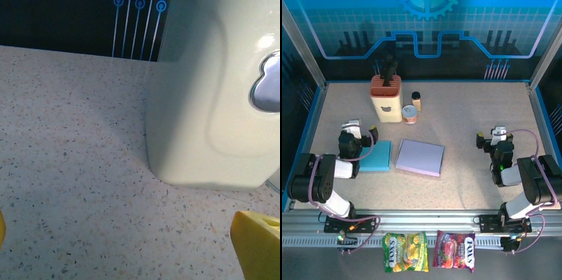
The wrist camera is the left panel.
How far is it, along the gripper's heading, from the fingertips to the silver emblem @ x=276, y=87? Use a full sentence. The forward distance from the fingertips along the gripper's axis to the silver emblem @ x=276, y=87 is 0.07 m.
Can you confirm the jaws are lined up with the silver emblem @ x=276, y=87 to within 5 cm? no
